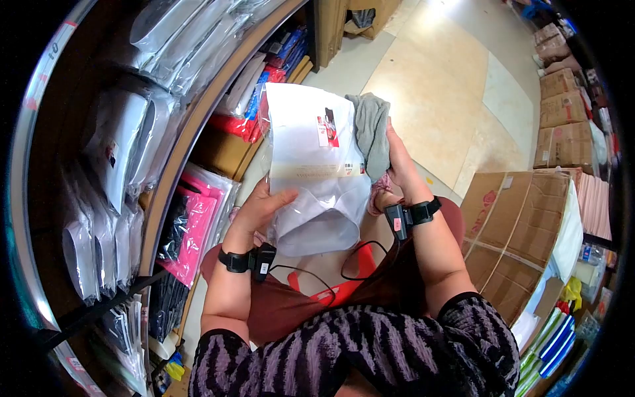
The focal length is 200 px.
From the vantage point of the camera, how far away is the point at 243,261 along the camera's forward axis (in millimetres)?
329

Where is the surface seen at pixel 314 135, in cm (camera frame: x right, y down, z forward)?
(0.0, -10.4, 29.5)

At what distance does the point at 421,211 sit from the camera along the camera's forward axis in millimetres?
321

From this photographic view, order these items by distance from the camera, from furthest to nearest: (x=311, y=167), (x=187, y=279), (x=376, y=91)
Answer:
1. (x=376, y=91)
2. (x=187, y=279)
3. (x=311, y=167)

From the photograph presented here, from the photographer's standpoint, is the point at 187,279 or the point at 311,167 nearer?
the point at 311,167

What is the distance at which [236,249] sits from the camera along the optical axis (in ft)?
1.039

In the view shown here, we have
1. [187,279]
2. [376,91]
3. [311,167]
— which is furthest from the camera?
[376,91]

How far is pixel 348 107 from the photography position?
0.362 m

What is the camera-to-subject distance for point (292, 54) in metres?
0.574

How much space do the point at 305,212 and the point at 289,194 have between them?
0.041m

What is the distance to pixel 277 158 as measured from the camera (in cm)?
27.6

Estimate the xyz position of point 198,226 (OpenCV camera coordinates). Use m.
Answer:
(-0.324, 0.063, 0.498)

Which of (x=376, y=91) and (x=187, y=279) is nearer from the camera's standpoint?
(x=187, y=279)

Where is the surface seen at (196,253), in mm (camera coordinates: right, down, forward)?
(-343, 144, 505)

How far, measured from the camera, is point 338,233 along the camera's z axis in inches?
16.90

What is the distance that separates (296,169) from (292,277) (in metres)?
0.661

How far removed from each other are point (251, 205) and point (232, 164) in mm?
487

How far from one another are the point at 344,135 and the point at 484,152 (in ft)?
3.486

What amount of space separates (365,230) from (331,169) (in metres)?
0.541

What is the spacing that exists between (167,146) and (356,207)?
390 mm

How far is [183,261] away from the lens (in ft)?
1.616

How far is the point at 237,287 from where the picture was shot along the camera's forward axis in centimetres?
32.3

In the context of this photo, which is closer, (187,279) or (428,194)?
(428,194)
